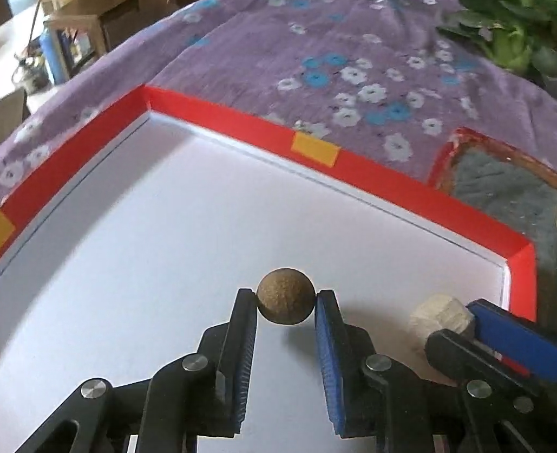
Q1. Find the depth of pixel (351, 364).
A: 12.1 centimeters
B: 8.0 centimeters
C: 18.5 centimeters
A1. B

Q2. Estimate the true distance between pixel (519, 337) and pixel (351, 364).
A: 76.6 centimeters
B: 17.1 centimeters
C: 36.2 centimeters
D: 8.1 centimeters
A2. D

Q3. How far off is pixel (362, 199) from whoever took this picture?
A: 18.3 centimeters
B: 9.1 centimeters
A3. A

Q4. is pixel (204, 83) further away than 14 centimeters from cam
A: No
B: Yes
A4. B

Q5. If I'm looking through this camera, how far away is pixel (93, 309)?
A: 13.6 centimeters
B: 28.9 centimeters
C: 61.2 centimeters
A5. A

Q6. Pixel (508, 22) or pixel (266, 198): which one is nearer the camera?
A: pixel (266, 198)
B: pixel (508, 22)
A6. A

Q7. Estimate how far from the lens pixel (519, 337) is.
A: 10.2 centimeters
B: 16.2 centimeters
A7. A

